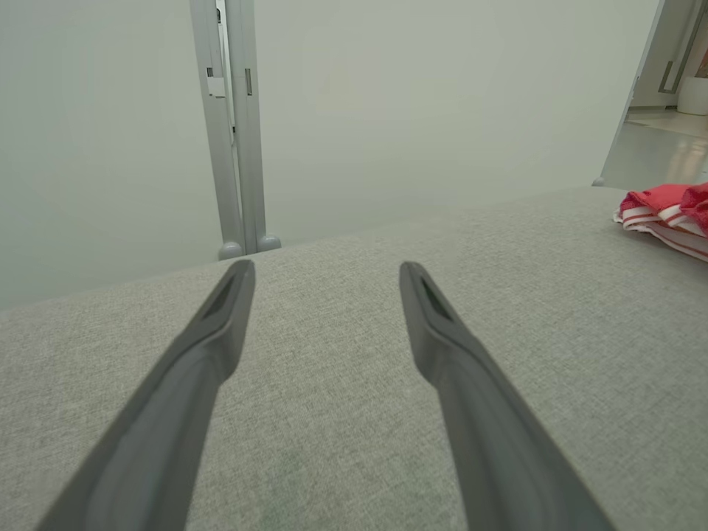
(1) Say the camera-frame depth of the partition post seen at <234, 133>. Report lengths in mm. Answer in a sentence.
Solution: From the viewpoint of this photo, the partition post seen at <234, 133> is 515 mm away.
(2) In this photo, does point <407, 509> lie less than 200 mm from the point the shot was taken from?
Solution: yes
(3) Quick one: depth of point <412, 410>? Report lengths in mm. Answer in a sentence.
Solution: From where the picture was taken, point <412, 410> is about 168 mm away.
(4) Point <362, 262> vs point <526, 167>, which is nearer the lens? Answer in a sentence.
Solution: Between point <362, 262> and point <526, 167>, the one closer to the camera is point <362, 262>.
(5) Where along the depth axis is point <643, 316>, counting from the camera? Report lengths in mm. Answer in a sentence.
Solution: The photo places point <643, 316> at a depth of 246 mm.
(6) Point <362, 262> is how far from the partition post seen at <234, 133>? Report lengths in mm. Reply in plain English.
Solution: Straight-line distance, the partition post seen at <234, 133> to point <362, 262>: 349 mm.
